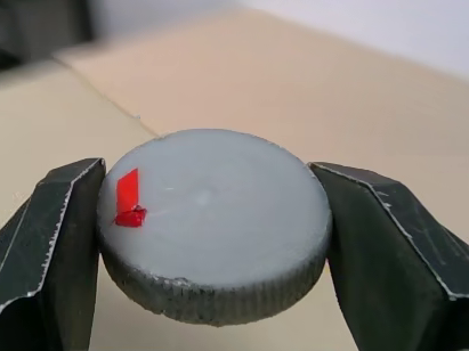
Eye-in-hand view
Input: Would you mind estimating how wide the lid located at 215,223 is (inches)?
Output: 1.7
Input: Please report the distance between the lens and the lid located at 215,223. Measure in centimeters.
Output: 8.3
